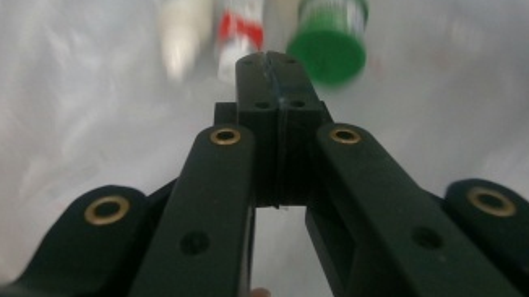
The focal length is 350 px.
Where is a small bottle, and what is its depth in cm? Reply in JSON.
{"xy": [176, 13], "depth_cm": 19.7}
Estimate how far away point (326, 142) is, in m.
0.079
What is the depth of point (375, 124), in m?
0.163
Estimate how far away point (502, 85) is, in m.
0.186
